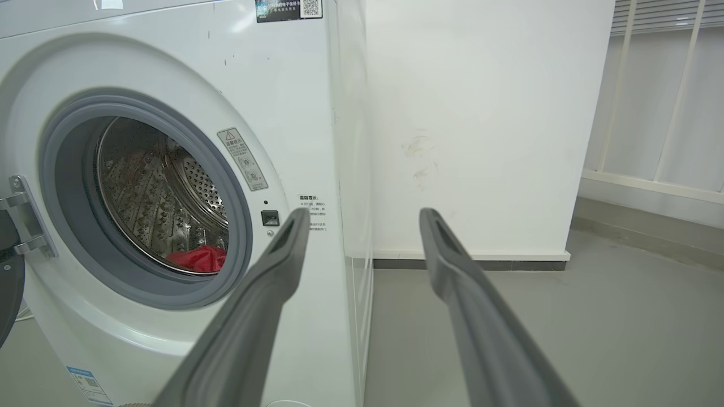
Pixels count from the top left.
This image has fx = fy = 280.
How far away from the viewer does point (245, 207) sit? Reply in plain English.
Point (245, 207) sits 37.6 cm from the camera.
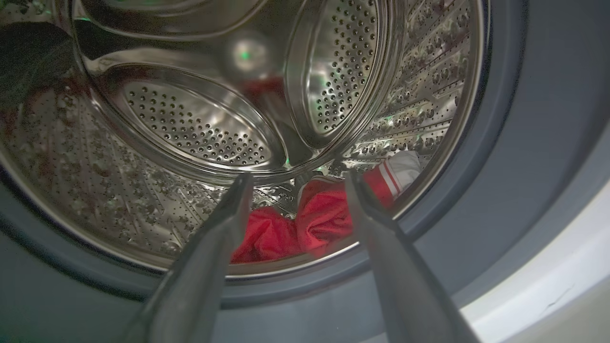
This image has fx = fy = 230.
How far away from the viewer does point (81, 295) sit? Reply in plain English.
Point (81, 295) sits 13.9 cm from the camera.
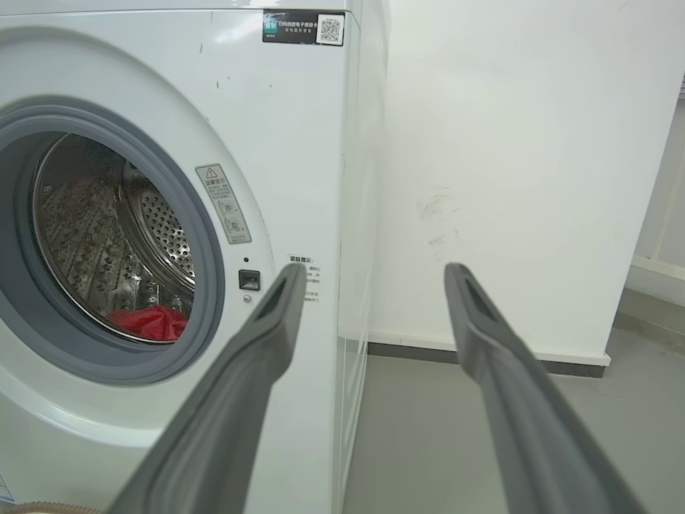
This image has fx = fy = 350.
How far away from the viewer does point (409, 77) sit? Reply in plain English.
Point (409, 77) sits 83.4 cm from the camera.
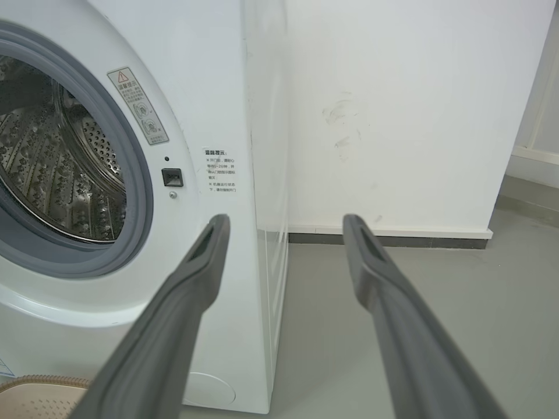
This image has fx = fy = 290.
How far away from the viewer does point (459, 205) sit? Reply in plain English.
Point (459, 205) sits 93.5 cm from the camera.
